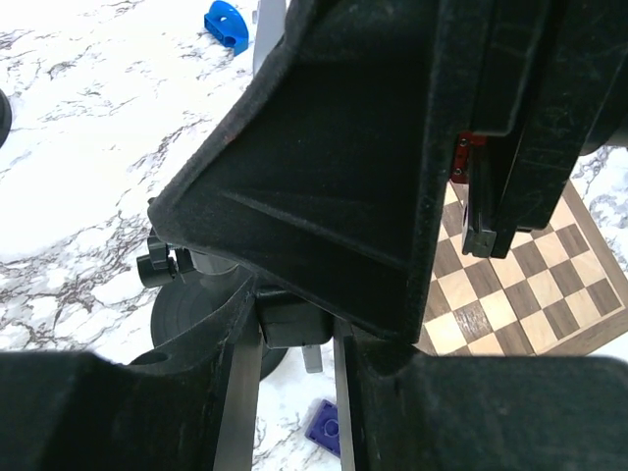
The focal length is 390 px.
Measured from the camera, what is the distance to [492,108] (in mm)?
54

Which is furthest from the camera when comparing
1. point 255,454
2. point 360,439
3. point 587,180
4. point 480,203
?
point 587,180

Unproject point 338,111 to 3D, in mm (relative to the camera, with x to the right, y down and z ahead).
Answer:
(4, -22, 66)

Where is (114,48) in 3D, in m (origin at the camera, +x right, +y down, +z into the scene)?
(-0.200, -0.189, 0.376)

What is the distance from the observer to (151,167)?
0.347 meters

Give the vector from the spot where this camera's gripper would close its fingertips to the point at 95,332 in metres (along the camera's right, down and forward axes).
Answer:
(-0.166, 0.053, 0.149)

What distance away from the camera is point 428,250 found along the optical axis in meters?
0.069

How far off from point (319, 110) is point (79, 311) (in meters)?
0.309

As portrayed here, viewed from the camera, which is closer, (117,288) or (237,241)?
(237,241)

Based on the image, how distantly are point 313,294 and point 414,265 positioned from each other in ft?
0.099

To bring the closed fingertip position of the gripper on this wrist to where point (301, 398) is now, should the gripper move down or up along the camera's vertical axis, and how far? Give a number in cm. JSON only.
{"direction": "down", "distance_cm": 11.1}

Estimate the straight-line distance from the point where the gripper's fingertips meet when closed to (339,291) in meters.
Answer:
0.060

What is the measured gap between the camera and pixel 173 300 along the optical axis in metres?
0.306

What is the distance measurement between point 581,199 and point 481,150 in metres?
0.390

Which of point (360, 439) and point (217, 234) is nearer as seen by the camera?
point (360, 439)

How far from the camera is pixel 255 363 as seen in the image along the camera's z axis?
0.107m

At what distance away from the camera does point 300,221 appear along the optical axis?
84mm

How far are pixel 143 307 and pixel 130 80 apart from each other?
0.220 meters

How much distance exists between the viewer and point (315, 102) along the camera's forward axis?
66mm

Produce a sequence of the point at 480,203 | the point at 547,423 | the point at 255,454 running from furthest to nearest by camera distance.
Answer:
the point at 255,454
the point at 480,203
the point at 547,423

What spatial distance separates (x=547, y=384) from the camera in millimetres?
33

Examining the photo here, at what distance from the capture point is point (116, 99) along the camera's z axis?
1.181 ft

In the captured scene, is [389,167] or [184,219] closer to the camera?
[389,167]

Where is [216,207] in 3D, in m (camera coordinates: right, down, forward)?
(-0.024, -0.008, 0.094)

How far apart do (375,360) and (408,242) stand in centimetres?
2.3

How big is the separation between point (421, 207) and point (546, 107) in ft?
0.087

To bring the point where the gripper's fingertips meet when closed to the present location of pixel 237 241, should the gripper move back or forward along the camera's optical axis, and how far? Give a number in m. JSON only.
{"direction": "back", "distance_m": 0.050}
